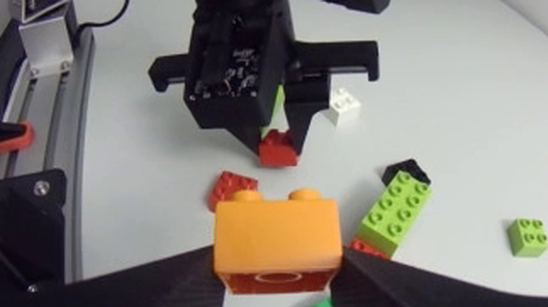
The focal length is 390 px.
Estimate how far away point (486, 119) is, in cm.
43.3
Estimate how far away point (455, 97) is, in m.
0.459
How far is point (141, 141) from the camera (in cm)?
36.2
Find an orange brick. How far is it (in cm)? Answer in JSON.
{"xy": [277, 238], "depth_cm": 9.7}
